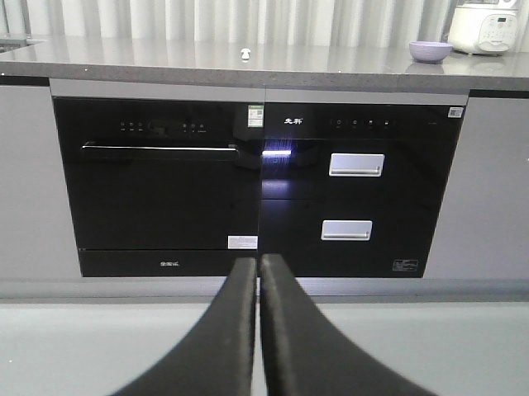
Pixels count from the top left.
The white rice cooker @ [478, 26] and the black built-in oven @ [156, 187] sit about 127.6 cm from each other.
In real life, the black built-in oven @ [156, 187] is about 115.5 cm long.
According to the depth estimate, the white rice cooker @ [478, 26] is 151.1 cm from the camera.
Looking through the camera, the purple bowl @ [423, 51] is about 130.3 cm away.
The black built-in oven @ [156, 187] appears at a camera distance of 126.3 cm.
